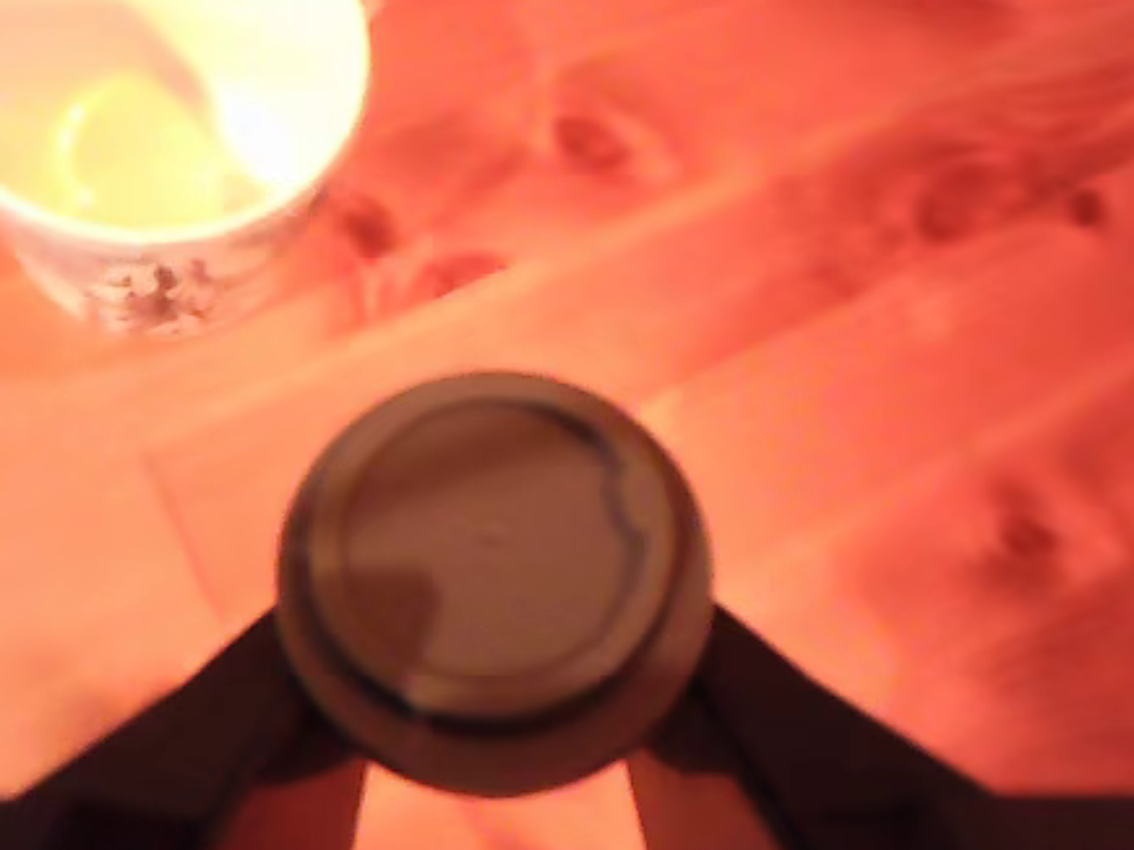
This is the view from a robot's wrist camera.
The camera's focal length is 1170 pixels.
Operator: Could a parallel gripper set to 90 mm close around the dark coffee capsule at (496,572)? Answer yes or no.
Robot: Yes
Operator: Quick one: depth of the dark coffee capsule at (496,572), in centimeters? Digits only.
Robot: 9.6
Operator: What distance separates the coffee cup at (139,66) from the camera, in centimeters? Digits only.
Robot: 28.8
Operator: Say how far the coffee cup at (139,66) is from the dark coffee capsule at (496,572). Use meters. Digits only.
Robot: 0.223
